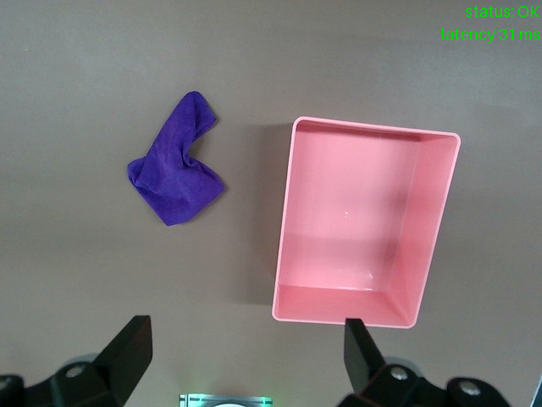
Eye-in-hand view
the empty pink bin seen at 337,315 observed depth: 0.551 m
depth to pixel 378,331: 0.663 m
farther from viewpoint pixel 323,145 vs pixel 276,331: Pixel 276,331
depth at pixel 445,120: 0.551 m
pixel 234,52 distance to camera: 0.512 m
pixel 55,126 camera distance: 0.533 m
